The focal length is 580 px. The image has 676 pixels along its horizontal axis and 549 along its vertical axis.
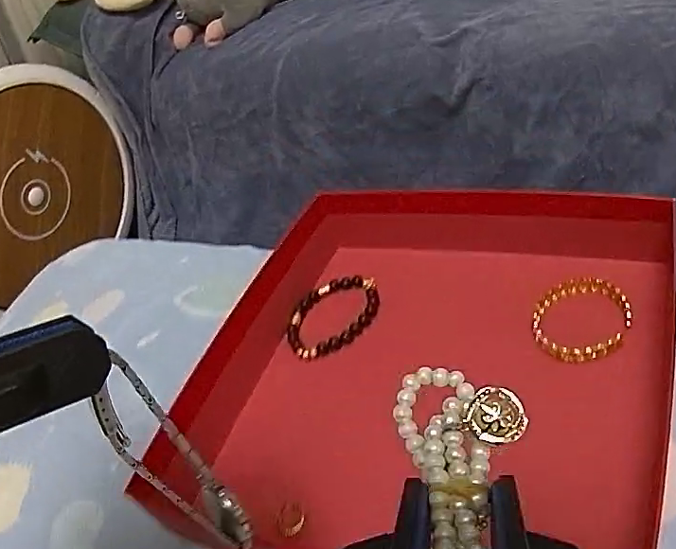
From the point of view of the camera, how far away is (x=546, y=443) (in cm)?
25.8

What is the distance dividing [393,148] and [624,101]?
0.358 metres

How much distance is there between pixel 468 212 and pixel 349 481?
18.1cm

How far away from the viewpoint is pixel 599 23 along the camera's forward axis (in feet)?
2.125

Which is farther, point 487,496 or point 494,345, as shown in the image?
point 494,345

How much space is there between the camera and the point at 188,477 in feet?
0.972

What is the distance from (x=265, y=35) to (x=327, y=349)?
0.804m

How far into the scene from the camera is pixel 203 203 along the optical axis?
1189 millimetres

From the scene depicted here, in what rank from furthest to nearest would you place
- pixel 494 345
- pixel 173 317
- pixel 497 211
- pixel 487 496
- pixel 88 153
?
pixel 88 153 → pixel 173 317 → pixel 497 211 → pixel 494 345 → pixel 487 496

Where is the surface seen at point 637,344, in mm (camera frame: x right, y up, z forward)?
(159, -35, 280)

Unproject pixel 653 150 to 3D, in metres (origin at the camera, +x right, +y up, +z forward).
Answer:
(0.381, 0.165, 0.635)

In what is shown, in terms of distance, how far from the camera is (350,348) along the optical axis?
0.351 meters

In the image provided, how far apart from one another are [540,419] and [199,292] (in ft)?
0.929

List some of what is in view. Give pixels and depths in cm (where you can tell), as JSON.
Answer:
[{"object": "gold twisted bangle", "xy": [582, 321]}, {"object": "blue-grey blanket", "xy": [647, 11], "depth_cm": 62.6}, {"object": "pearl necklace", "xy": [448, 467]}, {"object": "shallow red tray", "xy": [655, 335]}, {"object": "dark beaded bracelet", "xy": [331, 315]}]

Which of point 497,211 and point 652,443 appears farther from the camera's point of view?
point 497,211

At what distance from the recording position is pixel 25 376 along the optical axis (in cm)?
12.7

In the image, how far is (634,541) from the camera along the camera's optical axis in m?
0.204

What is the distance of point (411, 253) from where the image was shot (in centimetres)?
40.0
